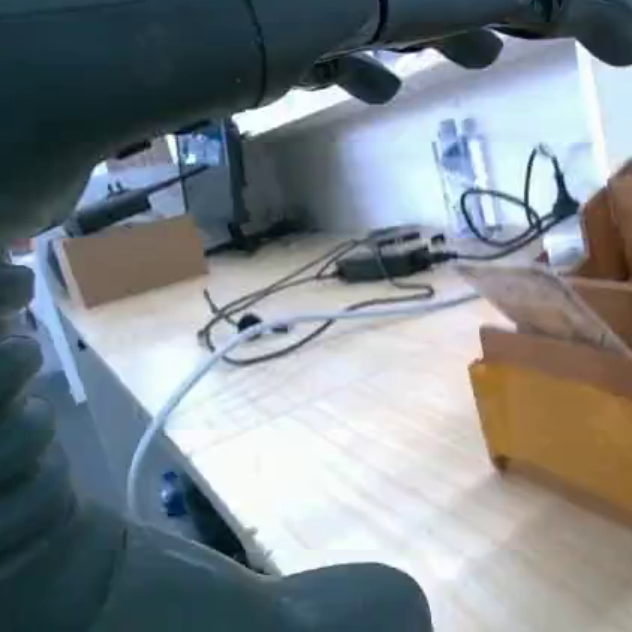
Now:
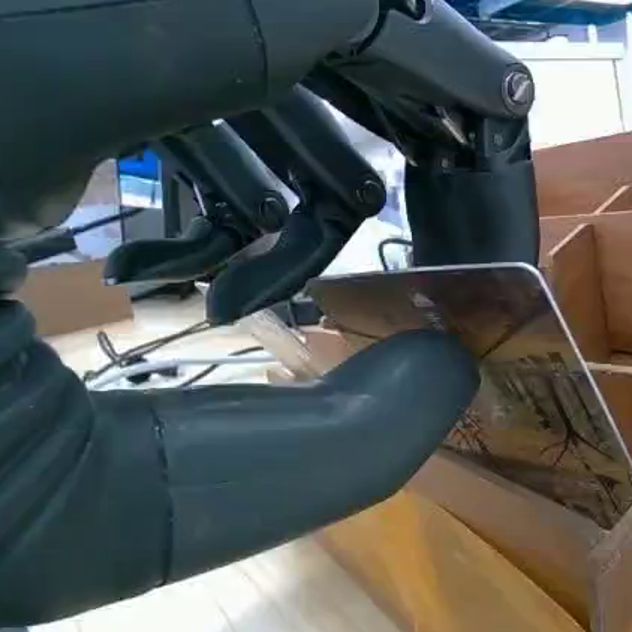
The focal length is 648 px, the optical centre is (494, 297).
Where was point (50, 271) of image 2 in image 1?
[125, 232]
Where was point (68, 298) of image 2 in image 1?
[148, 258]
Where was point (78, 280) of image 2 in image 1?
[156, 240]
